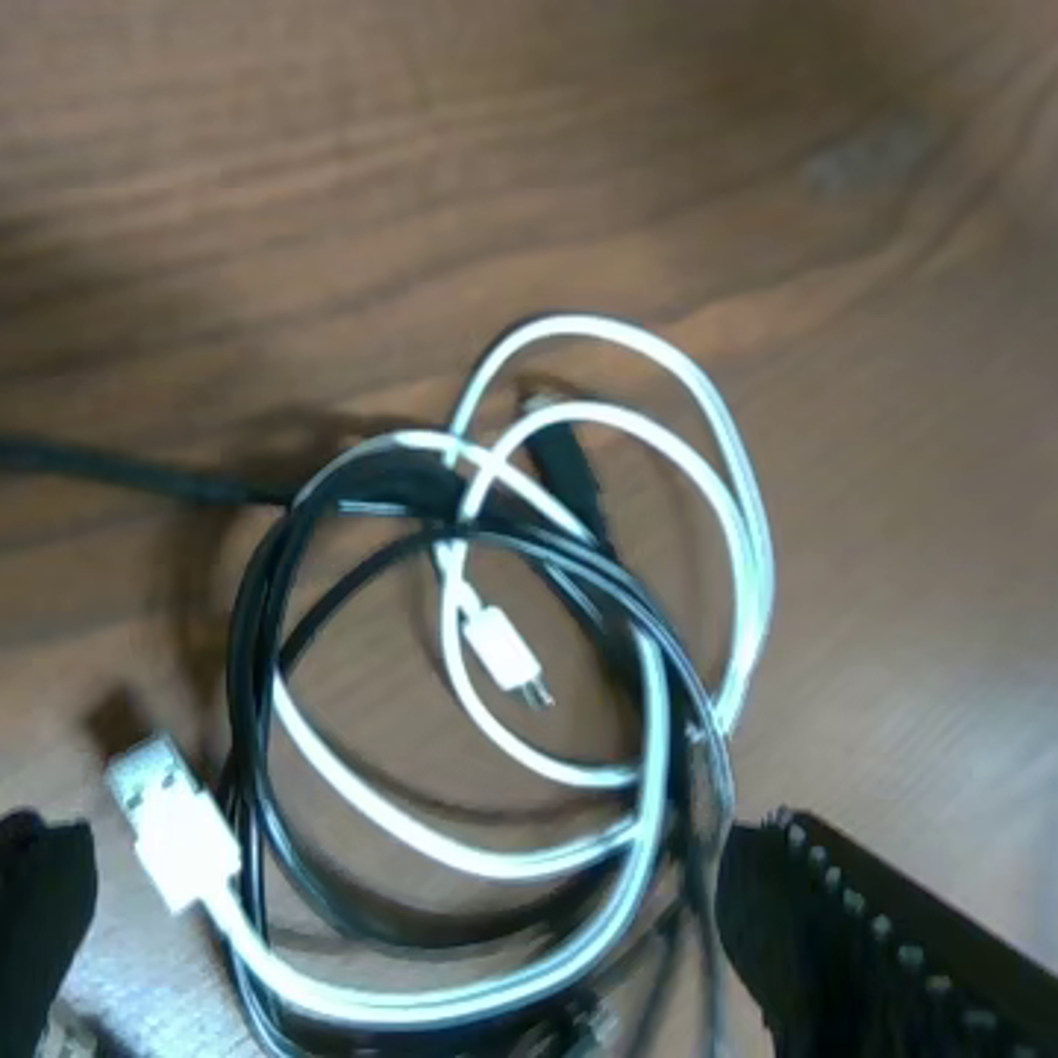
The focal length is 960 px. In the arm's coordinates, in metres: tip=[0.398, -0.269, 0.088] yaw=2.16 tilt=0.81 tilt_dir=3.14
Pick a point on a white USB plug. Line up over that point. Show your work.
White USB plug: pixel (166, 800)
Going straight down, the gripper lands at: (180, 805)
Offset right in the picture ≈ -0.002 m
Offset up in the picture ≈ 0.001 m
Picture right, in the arm's axes = (cos(yaw), sin(yaw)) = (cos(2.16), sin(2.16)) = (-0.556, 0.831)
Picture up, in the arm's axes = (-sin(yaw), cos(yaw)) = (-0.831, -0.556)
Move = offset right × picture right + offset up × picture up = -0.002 × (-0.556, 0.831) + 0.001 × (-0.831, -0.556) = (0.000, -0.002) m
Target = tip + move = (0.398, -0.269) + (0.000, -0.002) = (0.398, -0.271) m
Distance to move = √(0.000² + (-0.002)²) = 0.002 m
Lined up before moving (within 0.02 m)? 0.002 < 0.02, so yes
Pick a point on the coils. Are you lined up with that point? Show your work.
Coils: pixel (468, 706)
Going straight down, the gripper lands at: (180, 805)
Offset right in the picture ≈ 0.066 m
Offset up in the picture ≈ 0.017 m
Picture right, in the arm's axes = (cos(yaw), sin(yaw)) = (cos(2.16), sin(2.16)) = (-0.556, 0.831)
Picture up, in the arm's axes = (-sin(yaw), cos(yaw)) = (-0.831, -0.556)
Move = offset right × picture right + offset up × picture up = 0.066 × (-0.556, 0.831) + 0.017 × (-0.831, -0.556) = (-0.051, 0.045) m
Target = tip + move = (0.398, -0.269) + (-0.051, 0.045) = (0.347, -0.224) m
Distance to move = √((-0.051)² + 0.045²) = 0.068 m
Lined up (within 0.02 m)? 0.068 ≥ 0.02, so no
